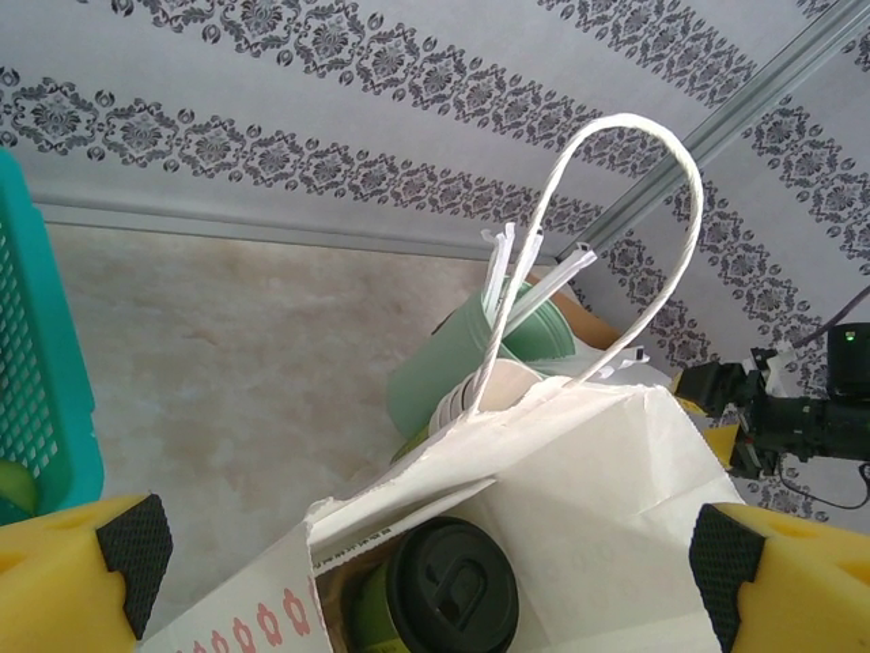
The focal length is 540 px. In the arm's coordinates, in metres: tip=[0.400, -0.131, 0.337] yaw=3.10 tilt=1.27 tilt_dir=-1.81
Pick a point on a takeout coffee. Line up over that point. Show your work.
Takeout coffee: pixel (449, 592)
Where the gripper would land: below the image
Error right in the image ≈ 0.141 m
Error up in the image ≈ 0.063 m
Image right, in the arm's axes = (cos(yaw), sin(yaw)) = (cos(3.10), sin(3.10)) = (-0.999, 0.042)
Image up, in the arm's axes = (-sin(yaw), cos(yaw)) = (-0.042, -0.999)
Move = error right · image right + error up · image up = 0.141 · (-0.999, 0.042) + 0.063 · (-0.042, -0.999) = (-0.144, -0.057) m
Goal = tip + move = (0.400, -0.131) + (-0.144, -0.057) = (0.256, -0.188) m
Length of the move = √((-0.144)² + (-0.057)²) = 0.155 m
Lined up to begin with (within 0.02 m)? 0.155 ≥ 0.02, so no
